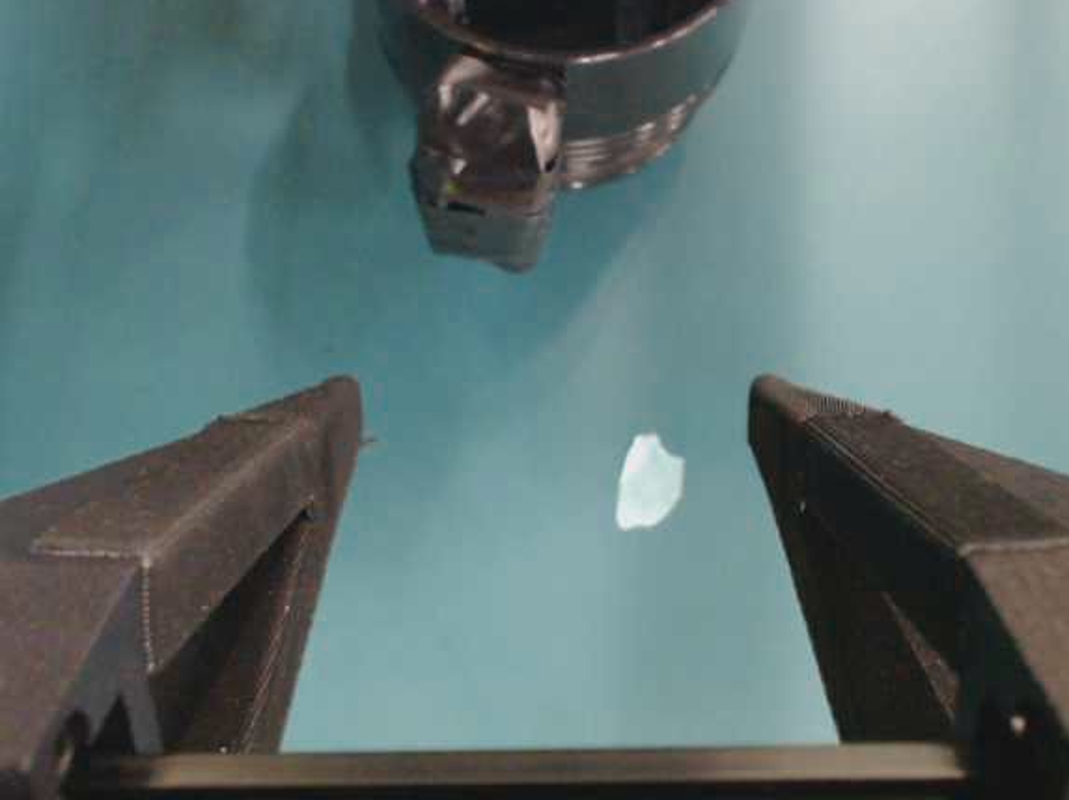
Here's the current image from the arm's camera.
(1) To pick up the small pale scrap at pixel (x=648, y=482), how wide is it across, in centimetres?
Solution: It measures about 1.3 cm.
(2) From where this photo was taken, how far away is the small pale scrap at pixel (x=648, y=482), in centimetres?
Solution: Estimated at 23.4 cm.
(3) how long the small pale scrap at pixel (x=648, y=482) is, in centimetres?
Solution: I'd say 1.9 cm.
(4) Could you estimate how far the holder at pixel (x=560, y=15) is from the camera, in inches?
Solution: Looks like 9.8 in.
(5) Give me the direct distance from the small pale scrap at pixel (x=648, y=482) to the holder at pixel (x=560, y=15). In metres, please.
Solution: I'd say 0.099 m.
